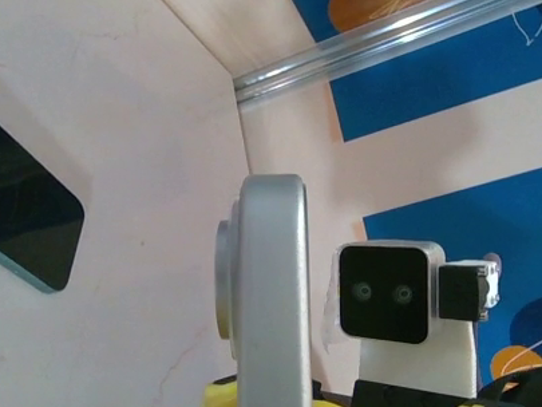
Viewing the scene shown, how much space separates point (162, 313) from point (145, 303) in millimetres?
23

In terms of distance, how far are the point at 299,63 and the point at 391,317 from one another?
0.599 meters

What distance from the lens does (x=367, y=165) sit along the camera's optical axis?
71.9cm

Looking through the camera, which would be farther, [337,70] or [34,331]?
[337,70]

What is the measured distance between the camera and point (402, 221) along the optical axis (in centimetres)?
68.4

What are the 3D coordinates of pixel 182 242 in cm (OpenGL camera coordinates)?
(-8.1, -3.6, -48.1)

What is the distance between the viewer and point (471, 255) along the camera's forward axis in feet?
2.113

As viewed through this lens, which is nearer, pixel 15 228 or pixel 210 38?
pixel 15 228

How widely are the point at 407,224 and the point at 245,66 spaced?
1.057ft

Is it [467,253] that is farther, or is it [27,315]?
[467,253]

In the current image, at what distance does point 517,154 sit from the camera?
656mm

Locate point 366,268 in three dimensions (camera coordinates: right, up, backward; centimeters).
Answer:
(4.1, -2.8, -22.7)

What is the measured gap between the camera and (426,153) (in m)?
0.695

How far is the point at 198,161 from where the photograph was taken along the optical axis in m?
0.573

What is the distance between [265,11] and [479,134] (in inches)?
12.32

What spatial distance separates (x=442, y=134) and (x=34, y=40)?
508 millimetres

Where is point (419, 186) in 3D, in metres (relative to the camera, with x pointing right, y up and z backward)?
(0.193, 0.021, -0.688)

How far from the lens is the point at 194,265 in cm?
49.1

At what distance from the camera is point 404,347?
0.217 meters

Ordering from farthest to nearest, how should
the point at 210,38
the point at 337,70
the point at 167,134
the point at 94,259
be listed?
1. the point at 337,70
2. the point at 210,38
3. the point at 167,134
4. the point at 94,259

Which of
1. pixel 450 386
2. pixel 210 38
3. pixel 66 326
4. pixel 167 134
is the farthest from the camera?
pixel 210 38

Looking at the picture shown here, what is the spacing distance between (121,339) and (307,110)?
19.56 inches

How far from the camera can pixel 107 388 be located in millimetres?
329
